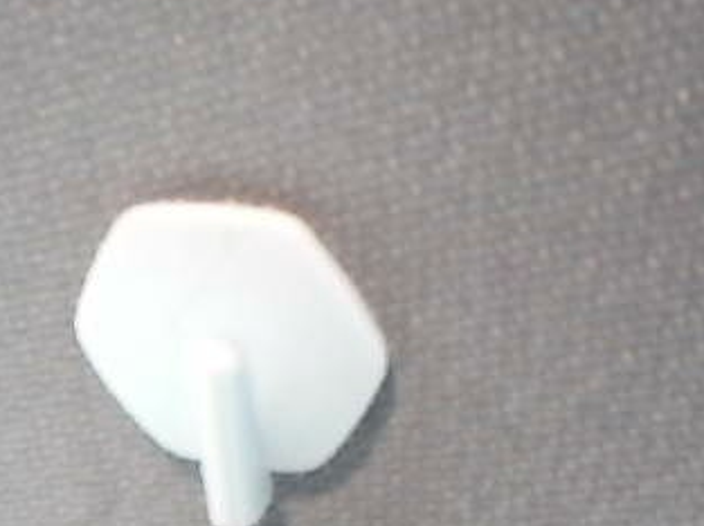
[request] How far away from the viewer does the surface at (226, 169) sit? Answer in a sentence.
[reply] Judging by eye, the surface at (226, 169) is 98 mm from the camera.
[request] What distance is the surface at (653, 318) from the camera at? Answer in a sentence.
[reply] The distance between the lens and the surface at (653, 318) is 94 mm.
[request] Which one is more in the foreground, the surface at (392, 246) or the surface at (115, 459)? Answer in a sentence.
[reply] Of the surface at (392, 246) and the surface at (115, 459), the lower depth value goes to the surface at (392, 246).
[request] What is the depth value of the hook near (228, 360)? Answer in a sentence.
[reply] The distance from the camera to the hook near (228, 360) is 103 mm.
